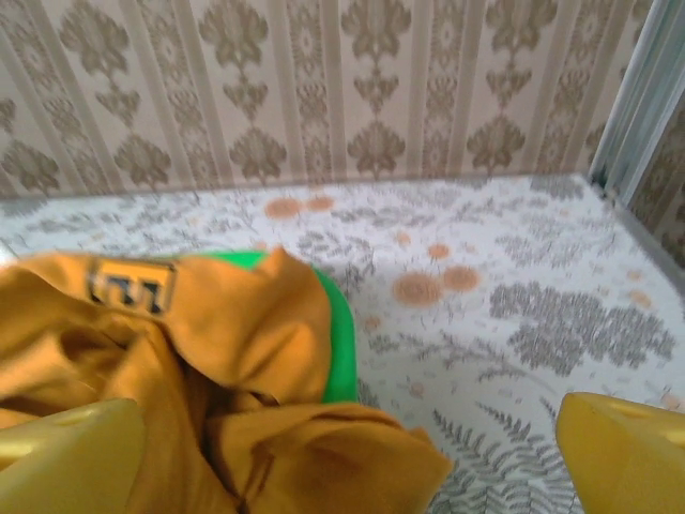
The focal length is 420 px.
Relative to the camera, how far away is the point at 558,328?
0.317 metres

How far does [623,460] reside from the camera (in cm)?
7.3

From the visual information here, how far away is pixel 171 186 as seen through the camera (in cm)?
52.6

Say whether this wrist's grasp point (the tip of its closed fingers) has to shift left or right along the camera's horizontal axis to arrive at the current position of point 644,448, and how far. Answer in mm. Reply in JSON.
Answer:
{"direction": "right", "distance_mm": 48}

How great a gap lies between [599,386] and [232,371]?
251 millimetres

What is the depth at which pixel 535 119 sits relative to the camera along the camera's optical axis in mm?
474

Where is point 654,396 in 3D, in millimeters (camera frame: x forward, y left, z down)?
(272, -203, 92)

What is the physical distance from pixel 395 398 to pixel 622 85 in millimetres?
420

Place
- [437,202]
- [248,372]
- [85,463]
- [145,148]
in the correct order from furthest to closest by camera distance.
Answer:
1. [145,148]
2. [437,202]
3. [248,372]
4. [85,463]

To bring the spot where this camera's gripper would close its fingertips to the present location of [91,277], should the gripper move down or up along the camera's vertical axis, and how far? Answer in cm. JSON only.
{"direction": "up", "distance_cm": 2.9}

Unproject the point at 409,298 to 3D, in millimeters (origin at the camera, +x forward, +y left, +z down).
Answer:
(348, -53, 34)

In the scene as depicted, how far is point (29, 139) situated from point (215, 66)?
249mm

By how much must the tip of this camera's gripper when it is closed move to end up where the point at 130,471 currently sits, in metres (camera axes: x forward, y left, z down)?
(-0.004, 0.048, 0.011)

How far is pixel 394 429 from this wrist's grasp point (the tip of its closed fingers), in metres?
0.051

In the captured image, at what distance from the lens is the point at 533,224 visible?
414mm

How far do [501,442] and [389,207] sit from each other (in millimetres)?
259

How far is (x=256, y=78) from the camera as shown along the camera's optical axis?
442 millimetres

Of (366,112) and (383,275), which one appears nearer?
(383,275)

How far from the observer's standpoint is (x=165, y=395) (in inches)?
5.46

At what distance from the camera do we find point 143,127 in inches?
18.78

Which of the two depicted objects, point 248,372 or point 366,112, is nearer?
point 248,372

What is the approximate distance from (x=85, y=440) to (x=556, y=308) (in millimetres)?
334

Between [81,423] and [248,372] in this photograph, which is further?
[248,372]

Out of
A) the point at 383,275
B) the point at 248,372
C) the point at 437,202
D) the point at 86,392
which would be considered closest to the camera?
the point at 86,392

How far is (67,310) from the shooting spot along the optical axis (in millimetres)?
141

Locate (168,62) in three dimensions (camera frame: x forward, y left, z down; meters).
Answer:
(0.431, 0.184, -0.202)

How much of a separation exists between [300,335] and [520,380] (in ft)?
0.618
